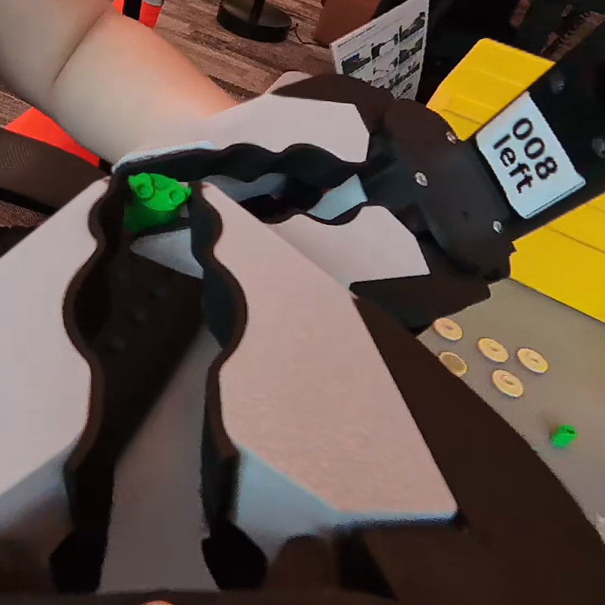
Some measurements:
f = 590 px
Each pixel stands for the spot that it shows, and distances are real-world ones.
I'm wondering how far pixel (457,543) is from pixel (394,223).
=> Roughly 144 mm.
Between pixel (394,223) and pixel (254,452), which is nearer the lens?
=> Pixel (254,452).
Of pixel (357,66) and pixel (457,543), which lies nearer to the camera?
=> Pixel (457,543).
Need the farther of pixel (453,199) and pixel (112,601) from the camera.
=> Pixel (453,199).
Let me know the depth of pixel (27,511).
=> Roughly 65 mm.
